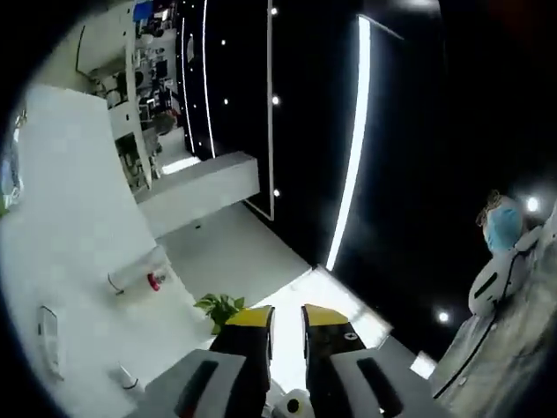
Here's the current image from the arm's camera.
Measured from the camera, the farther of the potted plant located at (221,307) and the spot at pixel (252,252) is the spot at pixel (252,252).
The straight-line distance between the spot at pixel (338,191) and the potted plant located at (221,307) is 2.09m.
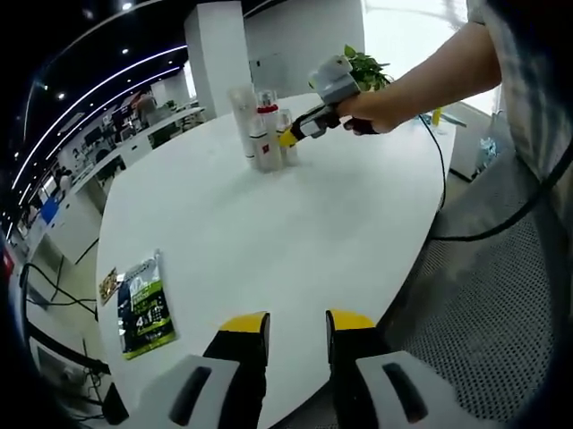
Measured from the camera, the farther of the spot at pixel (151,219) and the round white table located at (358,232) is the spot at pixel (151,219).
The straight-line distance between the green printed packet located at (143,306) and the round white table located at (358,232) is 0.33m.
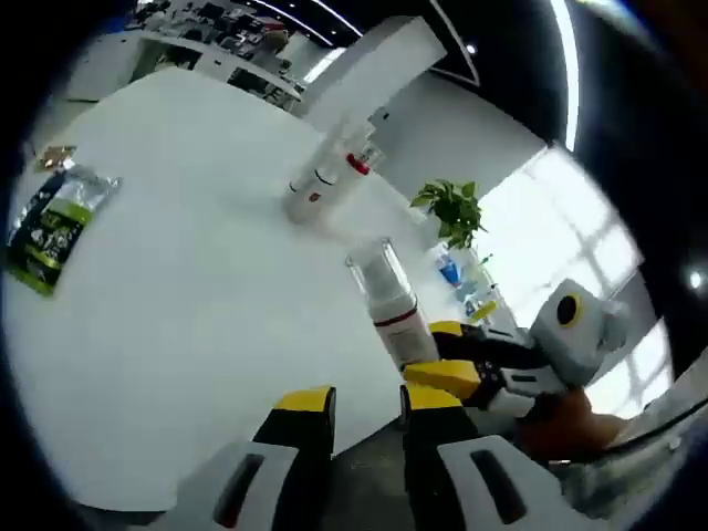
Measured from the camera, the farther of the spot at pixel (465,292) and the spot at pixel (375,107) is the spot at pixel (375,107).
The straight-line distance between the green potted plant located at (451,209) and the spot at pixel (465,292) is 0.39m.
